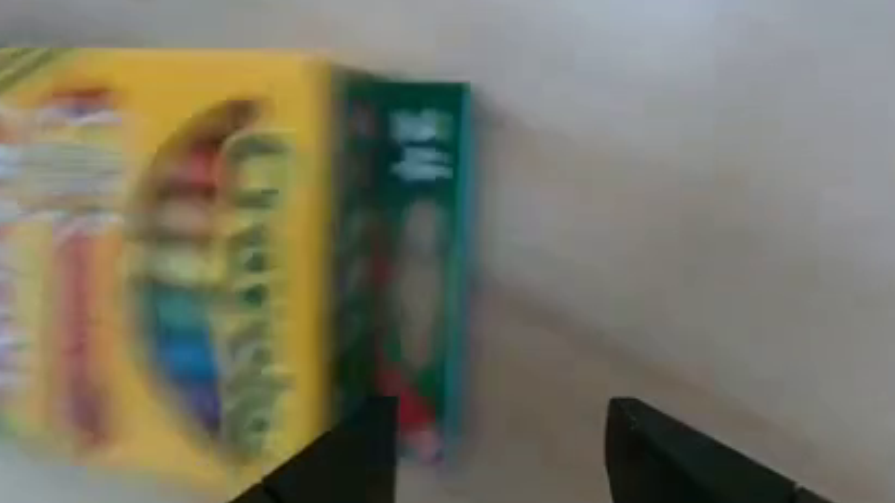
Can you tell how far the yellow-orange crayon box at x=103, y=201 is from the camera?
10.3 centimetres
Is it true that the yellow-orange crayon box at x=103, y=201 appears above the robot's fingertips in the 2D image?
Yes
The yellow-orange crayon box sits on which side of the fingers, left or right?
Left
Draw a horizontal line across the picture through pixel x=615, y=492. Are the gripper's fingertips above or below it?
Above
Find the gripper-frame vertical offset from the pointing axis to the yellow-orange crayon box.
Up: 3.4 centimetres
